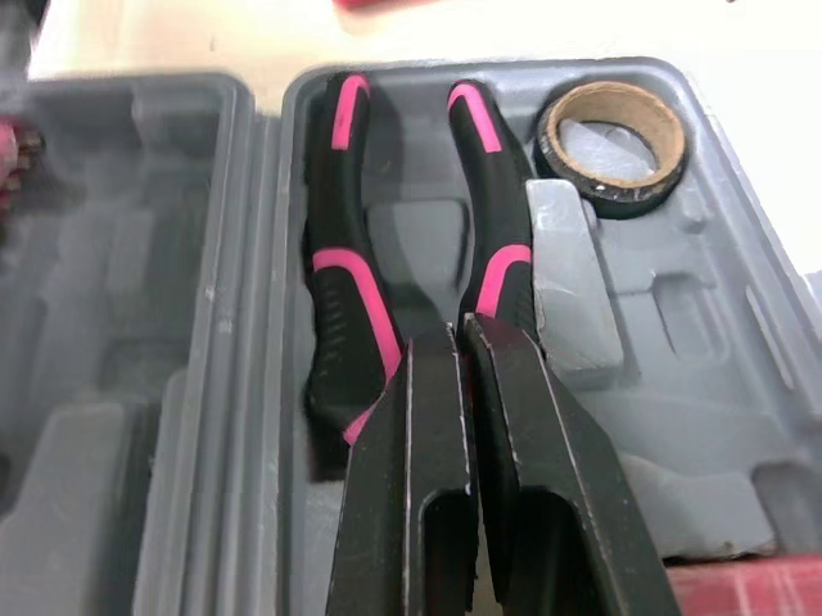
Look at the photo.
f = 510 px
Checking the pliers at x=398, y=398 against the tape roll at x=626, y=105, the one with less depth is the pliers.
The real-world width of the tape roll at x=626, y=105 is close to 39mm.
